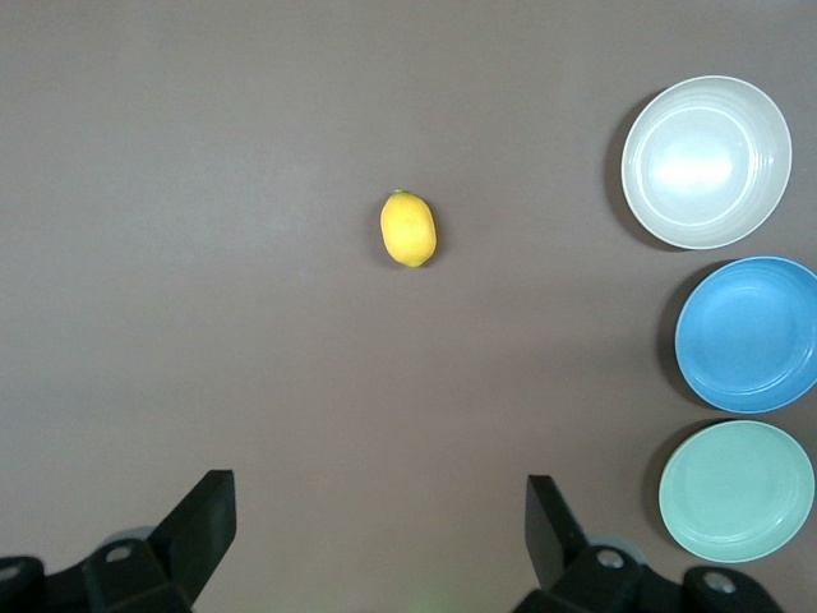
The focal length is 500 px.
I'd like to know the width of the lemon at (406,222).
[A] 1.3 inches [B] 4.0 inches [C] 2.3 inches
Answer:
[C] 2.3 inches
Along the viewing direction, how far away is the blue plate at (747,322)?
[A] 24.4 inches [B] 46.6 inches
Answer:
[A] 24.4 inches
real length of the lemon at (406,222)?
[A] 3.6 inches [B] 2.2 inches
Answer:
[A] 3.6 inches
